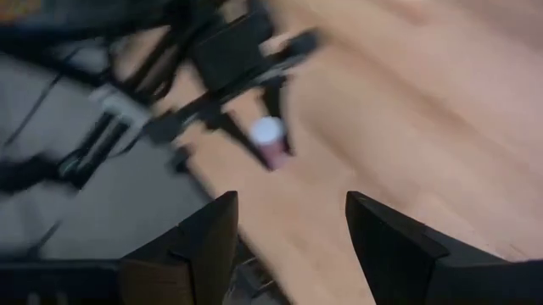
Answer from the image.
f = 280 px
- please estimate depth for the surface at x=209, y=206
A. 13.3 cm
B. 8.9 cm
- B
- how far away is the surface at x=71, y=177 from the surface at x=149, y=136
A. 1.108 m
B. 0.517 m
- B
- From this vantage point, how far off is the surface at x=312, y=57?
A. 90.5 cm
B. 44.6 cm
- B
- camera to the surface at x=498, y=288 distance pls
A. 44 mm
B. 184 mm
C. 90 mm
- A
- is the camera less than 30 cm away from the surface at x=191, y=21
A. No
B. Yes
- B
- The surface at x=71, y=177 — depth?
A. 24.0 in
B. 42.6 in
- A
